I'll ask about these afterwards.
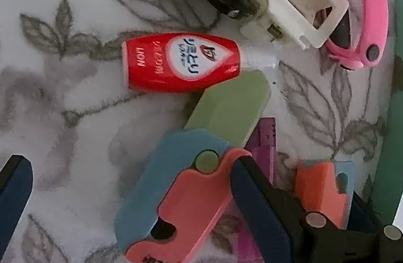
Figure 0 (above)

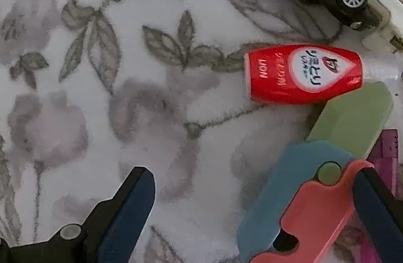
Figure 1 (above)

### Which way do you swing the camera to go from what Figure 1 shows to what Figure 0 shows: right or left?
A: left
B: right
B

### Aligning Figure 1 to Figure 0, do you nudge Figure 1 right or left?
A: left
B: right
A

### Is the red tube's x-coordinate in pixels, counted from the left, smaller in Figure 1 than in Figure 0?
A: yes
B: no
B

